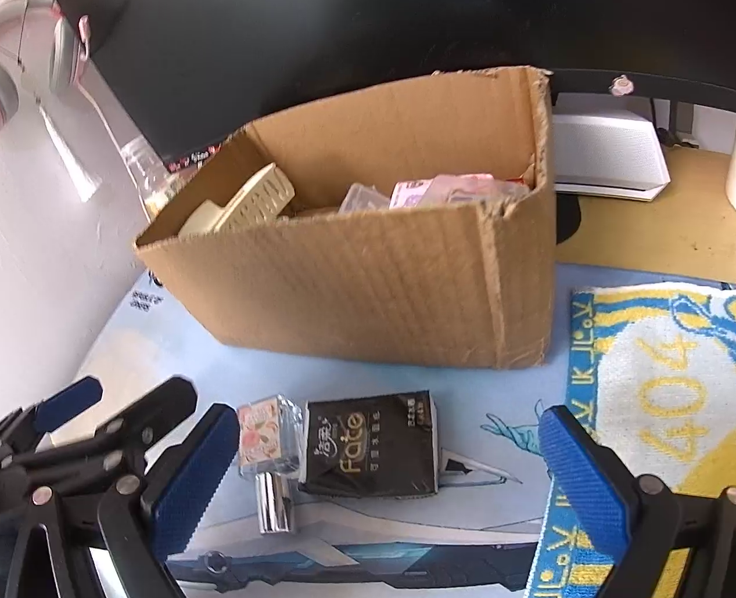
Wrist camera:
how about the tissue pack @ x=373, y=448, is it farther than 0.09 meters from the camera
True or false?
True

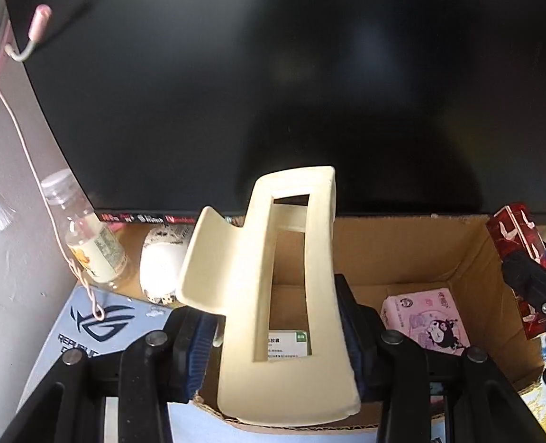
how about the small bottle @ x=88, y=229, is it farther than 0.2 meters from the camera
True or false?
True

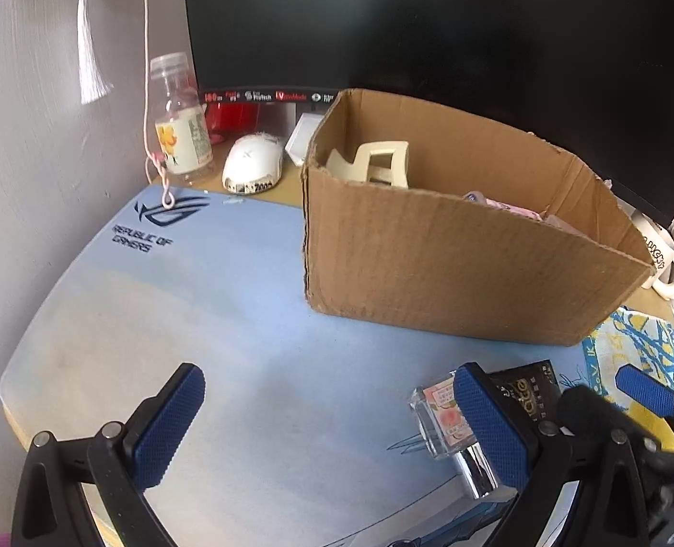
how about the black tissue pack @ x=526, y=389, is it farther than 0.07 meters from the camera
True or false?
True

